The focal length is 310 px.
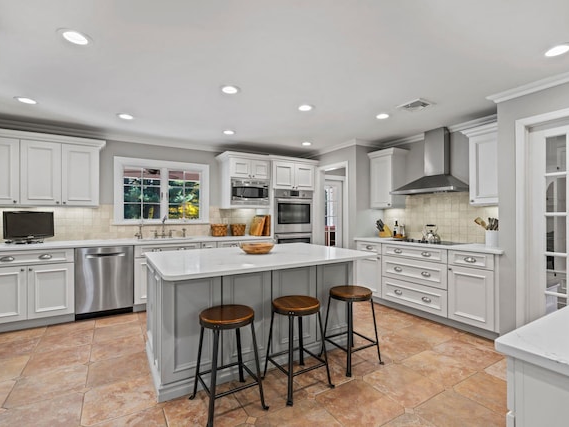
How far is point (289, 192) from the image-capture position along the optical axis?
5402mm

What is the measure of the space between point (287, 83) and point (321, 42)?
28.4 inches

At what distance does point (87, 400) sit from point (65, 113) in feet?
10.1

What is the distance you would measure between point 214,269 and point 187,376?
0.84 m

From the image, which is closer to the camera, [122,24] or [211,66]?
[122,24]

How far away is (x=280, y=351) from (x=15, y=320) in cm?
307

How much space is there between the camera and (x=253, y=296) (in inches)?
98.1

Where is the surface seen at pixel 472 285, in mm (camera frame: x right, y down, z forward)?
(2013, 770, 3266)

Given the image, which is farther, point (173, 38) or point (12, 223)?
point (12, 223)

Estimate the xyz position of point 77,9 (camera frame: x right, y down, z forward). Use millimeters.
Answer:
(-1182, -1168, 1814)

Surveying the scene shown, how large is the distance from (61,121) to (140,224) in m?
1.66

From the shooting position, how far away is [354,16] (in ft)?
6.00

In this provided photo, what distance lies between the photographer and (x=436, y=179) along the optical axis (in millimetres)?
4023

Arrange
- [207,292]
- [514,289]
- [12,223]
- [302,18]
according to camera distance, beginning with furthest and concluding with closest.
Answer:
[12,223] → [514,289] → [207,292] → [302,18]

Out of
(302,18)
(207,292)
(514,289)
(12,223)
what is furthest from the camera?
(12,223)

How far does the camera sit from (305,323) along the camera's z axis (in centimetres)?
275

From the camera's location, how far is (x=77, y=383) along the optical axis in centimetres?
242

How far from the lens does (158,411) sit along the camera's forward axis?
2052 millimetres

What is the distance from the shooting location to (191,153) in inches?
205

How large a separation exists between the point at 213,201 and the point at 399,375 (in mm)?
3902

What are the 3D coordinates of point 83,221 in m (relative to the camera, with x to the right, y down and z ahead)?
(-2.81, 0.11, 4.44)

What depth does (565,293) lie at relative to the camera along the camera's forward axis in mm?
2703

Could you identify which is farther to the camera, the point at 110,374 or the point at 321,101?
the point at 321,101
